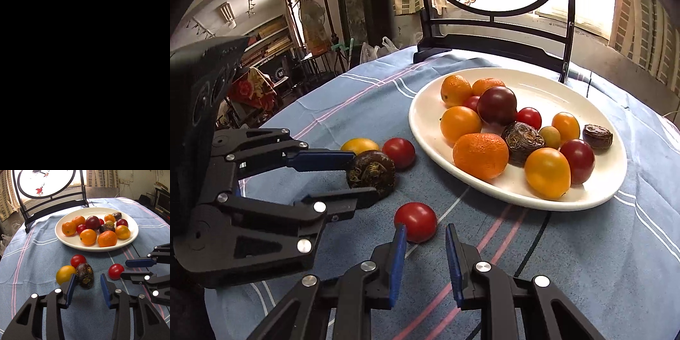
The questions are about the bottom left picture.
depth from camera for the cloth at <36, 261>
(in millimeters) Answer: About 187 mm from the camera.
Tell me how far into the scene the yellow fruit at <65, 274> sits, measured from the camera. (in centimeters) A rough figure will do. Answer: The yellow fruit at <65, 274> sits about 12 cm away.
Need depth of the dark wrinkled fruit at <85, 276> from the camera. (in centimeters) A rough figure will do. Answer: Around 12 cm.
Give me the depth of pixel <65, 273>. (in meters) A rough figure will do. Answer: The camera is 0.12 m from pixel <65, 273>.
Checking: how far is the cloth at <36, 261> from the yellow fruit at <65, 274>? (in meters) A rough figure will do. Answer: I'd say 0.12 m.
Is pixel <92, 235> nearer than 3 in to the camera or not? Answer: no
